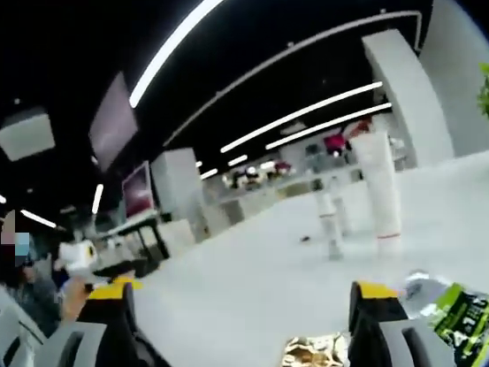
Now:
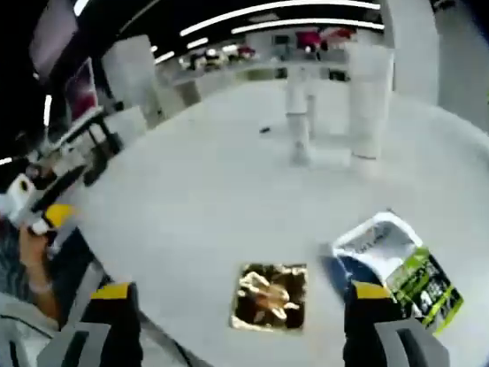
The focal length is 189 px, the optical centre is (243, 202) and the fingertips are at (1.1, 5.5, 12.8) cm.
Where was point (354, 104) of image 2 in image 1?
[370, 190]
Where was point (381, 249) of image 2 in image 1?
[414, 302]
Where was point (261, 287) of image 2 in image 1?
[305, 355]
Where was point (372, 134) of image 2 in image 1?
[391, 212]
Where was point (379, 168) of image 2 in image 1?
[405, 244]
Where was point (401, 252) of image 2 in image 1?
[434, 297]
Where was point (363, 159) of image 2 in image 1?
[388, 239]
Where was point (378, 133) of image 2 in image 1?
[396, 210]
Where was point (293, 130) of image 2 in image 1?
[327, 232]
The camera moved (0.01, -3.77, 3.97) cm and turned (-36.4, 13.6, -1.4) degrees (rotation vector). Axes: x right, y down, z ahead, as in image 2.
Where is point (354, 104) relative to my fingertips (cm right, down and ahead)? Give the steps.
In image 1: (370, 190)
Lens distortion: too large to triangulate
Depth by eye ~ 17.7 cm
Right of the camera ~ 13.5 cm
Down from the camera ~ -12.0 cm
From the fingertips = (right, down, depth) - fingertips = (13.5, -12.0, 17.7) - (1.1, 5.5, 12.8) = (12.4, -17.5, 4.9) cm
If I closed now, would that point be between the fingertips? no
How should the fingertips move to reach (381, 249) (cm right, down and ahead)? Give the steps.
In image 1: (414, 302)
Lens distortion: too large to triangulate
Depth by eye ~ 14.6 cm
Right of the camera ~ 13.7 cm
Down from the camera ~ 4.7 cm
From the fingertips = (right, down, depth) - fingertips = (13.7, 4.7, 14.6) - (1.1, 5.5, 12.8) = (12.6, -0.8, 1.8) cm
If I closed now, would that point be between the fingertips? no
